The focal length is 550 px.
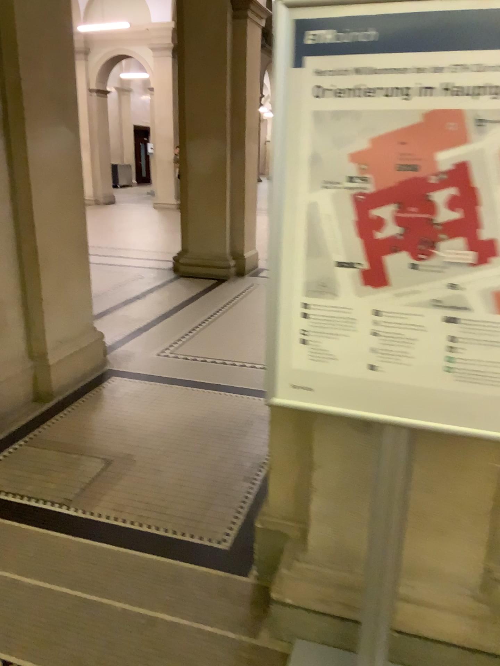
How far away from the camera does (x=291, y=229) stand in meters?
1.21

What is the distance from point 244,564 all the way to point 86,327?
2.28m

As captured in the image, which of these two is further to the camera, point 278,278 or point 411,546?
point 411,546

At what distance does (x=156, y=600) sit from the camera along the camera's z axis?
6.42 feet

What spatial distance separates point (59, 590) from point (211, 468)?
3.17ft

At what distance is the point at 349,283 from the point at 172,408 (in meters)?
2.43

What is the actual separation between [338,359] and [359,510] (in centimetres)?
67

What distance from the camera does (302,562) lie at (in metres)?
1.81

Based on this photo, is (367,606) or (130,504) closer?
(367,606)

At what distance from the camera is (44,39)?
10.2 ft

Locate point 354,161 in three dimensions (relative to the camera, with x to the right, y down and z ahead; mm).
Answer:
(212, -332, 1116)

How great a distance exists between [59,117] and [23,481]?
2.10m

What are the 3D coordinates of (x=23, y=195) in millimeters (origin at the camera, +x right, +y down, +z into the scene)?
(-1308, -758, 3209)

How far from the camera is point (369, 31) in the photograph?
3.42 feet

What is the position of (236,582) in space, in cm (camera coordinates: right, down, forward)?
(-4, 95, 204)

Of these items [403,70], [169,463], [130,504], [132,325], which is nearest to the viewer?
[403,70]

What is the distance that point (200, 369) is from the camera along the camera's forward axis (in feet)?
13.3

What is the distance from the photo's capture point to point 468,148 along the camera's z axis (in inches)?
40.9

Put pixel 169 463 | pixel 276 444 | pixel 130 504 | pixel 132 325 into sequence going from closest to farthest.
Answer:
pixel 276 444 < pixel 130 504 < pixel 169 463 < pixel 132 325

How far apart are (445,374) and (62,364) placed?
2.94 m

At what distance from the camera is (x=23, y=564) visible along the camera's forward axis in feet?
6.97

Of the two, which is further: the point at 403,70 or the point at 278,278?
the point at 278,278

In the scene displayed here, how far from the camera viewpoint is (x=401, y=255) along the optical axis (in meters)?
1.14
